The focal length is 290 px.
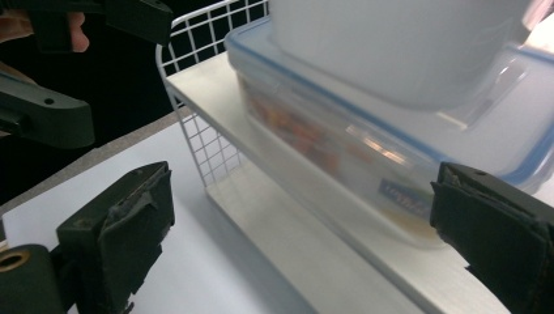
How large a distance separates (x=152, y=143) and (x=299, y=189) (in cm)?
41.9

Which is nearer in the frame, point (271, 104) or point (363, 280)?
point (271, 104)

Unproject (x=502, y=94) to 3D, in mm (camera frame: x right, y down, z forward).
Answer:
(112, -31, 140)

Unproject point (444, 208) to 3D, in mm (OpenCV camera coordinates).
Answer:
(51, 16, 85)

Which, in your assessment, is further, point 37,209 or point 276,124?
point 37,209

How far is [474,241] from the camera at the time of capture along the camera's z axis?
75 mm

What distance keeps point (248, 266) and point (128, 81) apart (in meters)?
0.992

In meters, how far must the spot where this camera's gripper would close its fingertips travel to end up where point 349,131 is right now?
0.045

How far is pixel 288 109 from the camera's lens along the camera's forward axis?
7.09 inches

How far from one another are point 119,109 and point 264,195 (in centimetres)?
98.1

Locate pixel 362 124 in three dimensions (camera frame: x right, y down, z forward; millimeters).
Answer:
(41, -15, 136)

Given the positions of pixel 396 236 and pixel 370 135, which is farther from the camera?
pixel 396 236

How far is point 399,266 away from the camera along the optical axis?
0.151 metres

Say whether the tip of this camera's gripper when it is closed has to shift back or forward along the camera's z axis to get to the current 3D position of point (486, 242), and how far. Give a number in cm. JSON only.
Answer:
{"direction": "back", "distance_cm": 4.1}

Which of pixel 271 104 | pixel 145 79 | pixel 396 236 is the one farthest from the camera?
pixel 145 79

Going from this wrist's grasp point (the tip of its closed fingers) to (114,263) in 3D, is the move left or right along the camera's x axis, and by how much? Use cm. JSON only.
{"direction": "left", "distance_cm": 4.3}

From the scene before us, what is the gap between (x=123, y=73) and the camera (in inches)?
41.43

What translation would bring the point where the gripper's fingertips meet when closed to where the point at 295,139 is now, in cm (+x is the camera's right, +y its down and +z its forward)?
(0.4, -1.8, 8.3)

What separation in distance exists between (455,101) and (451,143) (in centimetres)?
3.0

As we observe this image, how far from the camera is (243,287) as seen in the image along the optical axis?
1.130 ft

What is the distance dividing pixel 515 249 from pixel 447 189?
0.023 metres

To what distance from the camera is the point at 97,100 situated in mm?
1063

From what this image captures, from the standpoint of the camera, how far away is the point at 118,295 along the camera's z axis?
0.201 feet

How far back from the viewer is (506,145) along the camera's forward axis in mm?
118

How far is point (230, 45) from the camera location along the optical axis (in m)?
0.194

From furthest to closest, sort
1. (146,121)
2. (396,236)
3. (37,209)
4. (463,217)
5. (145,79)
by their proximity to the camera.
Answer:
1. (146,121)
2. (145,79)
3. (37,209)
4. (396,236)
5. (463,217)

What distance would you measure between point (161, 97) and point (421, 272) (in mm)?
1242
